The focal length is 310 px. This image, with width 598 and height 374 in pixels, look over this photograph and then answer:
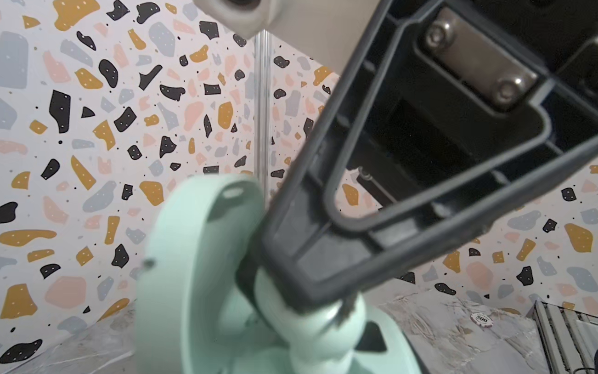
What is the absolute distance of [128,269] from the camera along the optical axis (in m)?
0.641

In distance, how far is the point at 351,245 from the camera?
5.4cm

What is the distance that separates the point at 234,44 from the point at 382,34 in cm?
77.6

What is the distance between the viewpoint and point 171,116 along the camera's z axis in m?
0.660

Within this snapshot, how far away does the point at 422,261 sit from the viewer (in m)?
0.059

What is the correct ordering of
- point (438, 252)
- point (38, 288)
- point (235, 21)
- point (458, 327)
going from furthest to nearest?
point (458, 327), point (38, 288), point (235, 21), point (438, 252)

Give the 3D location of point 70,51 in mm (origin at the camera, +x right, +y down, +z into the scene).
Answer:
(-343, -194, 488)

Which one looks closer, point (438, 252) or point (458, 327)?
point (438, 252)

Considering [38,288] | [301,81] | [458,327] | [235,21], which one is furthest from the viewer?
[301,81]

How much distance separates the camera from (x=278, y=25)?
0.126m

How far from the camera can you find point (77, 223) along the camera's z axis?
54.6 cm

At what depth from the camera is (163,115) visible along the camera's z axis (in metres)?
0.644

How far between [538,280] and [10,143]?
0.985 metres

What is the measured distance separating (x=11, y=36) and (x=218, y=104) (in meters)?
0.381

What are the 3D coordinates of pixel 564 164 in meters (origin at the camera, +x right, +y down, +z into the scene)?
(0.057, -0.005, 0.062)

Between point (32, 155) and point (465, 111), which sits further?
point (32, 155)

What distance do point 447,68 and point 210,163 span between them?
74.6 cm

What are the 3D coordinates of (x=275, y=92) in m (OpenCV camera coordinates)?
(-0.064, -0.252, 0.879)

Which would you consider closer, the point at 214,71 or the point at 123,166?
the point at 123,166

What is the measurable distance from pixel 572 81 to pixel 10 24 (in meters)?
0.595

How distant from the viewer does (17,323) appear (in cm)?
49.9

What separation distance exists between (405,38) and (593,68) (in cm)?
4.4

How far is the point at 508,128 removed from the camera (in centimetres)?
7.1
